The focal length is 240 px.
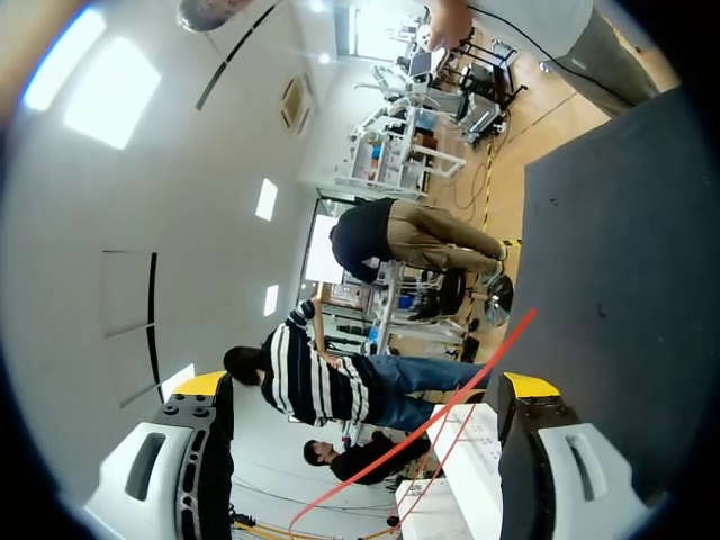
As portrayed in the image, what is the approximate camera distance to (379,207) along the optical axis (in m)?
1.347

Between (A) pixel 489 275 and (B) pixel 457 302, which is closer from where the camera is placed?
(B) pixel 457 302

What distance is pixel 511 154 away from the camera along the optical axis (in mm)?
1478

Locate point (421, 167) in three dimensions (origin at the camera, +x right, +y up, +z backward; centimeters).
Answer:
(76.5, 150.2, -299.0)

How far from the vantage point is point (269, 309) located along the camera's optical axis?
425.9 cm

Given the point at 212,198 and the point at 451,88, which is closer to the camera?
the point at 212,198

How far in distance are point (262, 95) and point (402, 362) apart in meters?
3.148

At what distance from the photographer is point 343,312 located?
5.863m

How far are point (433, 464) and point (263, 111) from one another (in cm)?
434.4

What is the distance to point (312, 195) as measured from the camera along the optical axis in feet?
16.947

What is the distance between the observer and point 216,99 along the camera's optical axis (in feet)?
4.559

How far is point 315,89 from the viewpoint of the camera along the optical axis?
3276mm

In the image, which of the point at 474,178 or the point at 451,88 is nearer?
the point at 474,178

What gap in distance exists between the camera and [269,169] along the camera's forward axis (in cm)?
302.8

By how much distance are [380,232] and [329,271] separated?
0.977m

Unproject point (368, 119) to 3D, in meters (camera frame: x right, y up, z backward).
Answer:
(0.023, 1.573, -2.031)

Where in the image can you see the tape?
[486, 367]

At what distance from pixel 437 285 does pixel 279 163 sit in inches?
116.20
